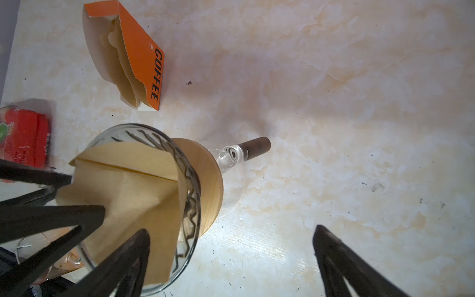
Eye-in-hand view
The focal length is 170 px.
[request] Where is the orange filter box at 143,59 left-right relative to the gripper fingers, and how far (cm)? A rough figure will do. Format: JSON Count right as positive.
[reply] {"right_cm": -14}
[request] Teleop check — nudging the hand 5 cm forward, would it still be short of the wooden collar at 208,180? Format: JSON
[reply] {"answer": true}
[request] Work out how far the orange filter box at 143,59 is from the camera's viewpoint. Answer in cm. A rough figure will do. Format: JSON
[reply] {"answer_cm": 27}
